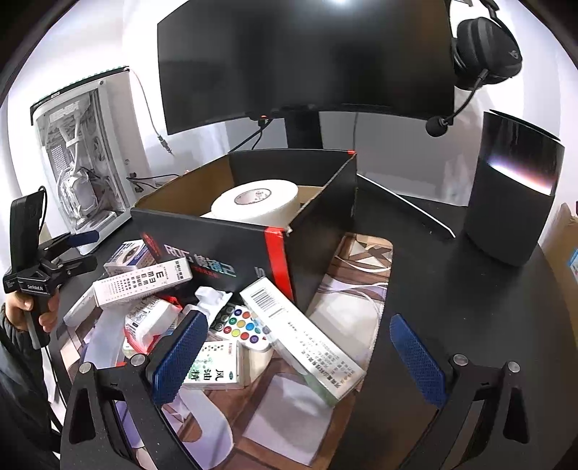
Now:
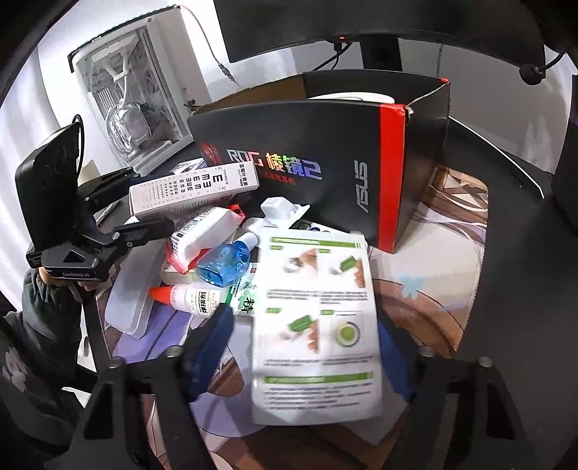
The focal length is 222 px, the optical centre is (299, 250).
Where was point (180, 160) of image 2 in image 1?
[124, 236]
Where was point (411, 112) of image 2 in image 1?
[289, 231]
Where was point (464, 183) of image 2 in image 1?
[369, 246]
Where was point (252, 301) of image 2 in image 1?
[197, 371]
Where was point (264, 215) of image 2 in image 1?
[198, 300]
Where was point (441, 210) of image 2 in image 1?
[344, 278]
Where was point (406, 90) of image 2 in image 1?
[315, 169]
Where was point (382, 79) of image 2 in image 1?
[296, 158]
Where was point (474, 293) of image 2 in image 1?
[373, 344]
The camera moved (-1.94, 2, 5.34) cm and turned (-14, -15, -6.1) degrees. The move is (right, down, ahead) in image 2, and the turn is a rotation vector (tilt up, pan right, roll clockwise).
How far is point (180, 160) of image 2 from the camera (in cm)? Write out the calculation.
In image 1: (124, 236)
Lens distortion: too large to triangulate
Depth by eye ≈ 41.6 cm
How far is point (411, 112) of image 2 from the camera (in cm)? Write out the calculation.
In image 1: (289, 231)
Lens distortion: too large to triangulate
Depth by eye ≈ 8.0 cm
